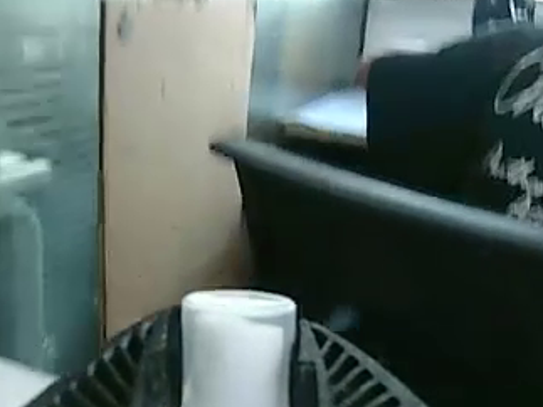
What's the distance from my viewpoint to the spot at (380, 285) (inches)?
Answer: 21.6 inches.
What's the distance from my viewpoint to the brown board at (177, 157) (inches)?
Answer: 51.9 inches.
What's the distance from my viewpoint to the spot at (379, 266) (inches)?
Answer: 21.3 inches.
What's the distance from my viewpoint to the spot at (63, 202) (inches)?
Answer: 46.0 inches.
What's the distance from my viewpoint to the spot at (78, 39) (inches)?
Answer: 44.7 inches.
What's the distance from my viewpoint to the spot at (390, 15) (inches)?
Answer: 85.8 inches.
